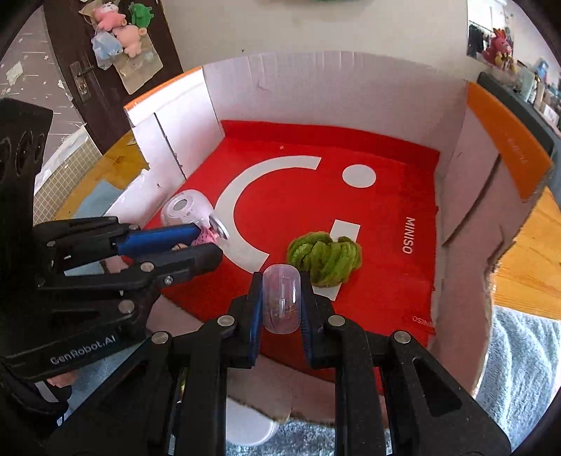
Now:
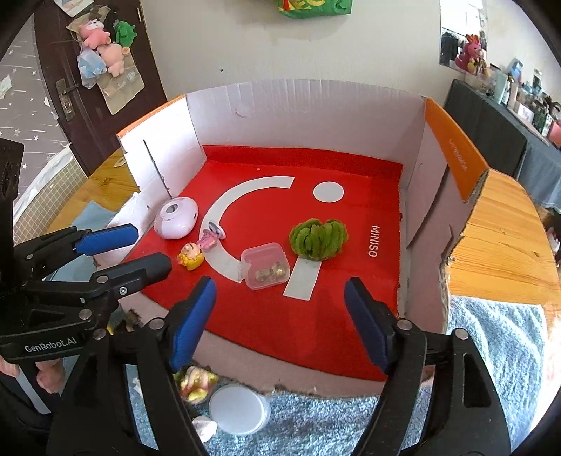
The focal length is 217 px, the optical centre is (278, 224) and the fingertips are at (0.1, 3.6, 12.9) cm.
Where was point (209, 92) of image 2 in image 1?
[228, 62]
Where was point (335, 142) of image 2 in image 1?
[367, 122]
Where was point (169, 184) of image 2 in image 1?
[182, 161]
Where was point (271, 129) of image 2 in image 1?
[296, 104]
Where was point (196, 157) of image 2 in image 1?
[213, 133]
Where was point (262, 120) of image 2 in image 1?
[287, 94]
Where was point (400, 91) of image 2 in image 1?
[440, 71]
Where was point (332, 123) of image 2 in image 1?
[365, 100]
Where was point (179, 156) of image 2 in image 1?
[194, 131]
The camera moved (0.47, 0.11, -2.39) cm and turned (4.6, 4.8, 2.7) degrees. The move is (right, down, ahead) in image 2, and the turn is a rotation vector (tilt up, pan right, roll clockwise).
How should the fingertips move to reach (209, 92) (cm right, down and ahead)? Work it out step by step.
In image 1: (228, 62)
Lens distortion: too large to triangulate
Estimated depth ≈ 21.3 cm
Right of the camera ≈ -8.2 cm
Down from the camera ≈ -15.6 cm
From the fingertips = (right, down, depth) - fingertips = (-8.2, -15.6, 21.3) - (0.1, 3.6, 12.9) = (-8.3, -19.2, 8.4) cm
If I closed now, would that point be between the fingertips? no
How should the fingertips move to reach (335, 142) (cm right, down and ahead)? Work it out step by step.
In image 1: (367, 122)
Lens distortion: too large to triangulate
Estimated depth ≈ 21.4 cm
Right of the camera ≈ 6.1 cm
Down from the camera ≈ -8.7 cm
From the fingertips = (right, down, depth) - fingertips = (6.1, -8.7, 21.4) - (0.1, 3.6, 12.9) = (6.0, -12.3, 8.5) cm
If I closed now, would that point be between the fingertips? no
